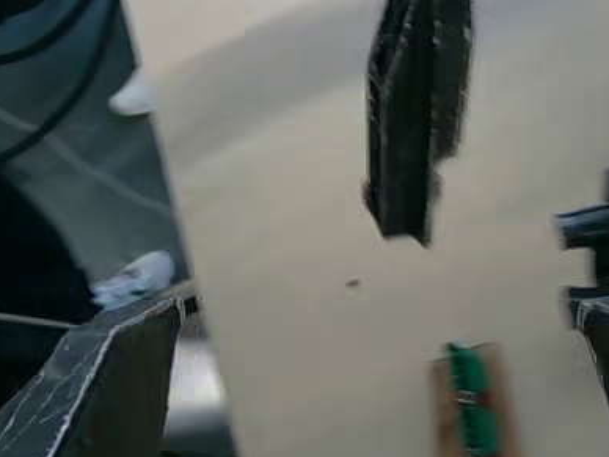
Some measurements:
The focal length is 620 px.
Between point (88, 429) and point (236, 52), the more distant from the lens is point (236, 52).
The 3D distance between point (140, 38) and point (424, 165) comes to 337 mm.
Taking depth into account, point (179, 206) and point (426, 435) are 185 mm apart.
The estimated distance from point (225, 38) to point (236, 52) is 17 mm.
The depth of point (424, 165) is 148 mm.
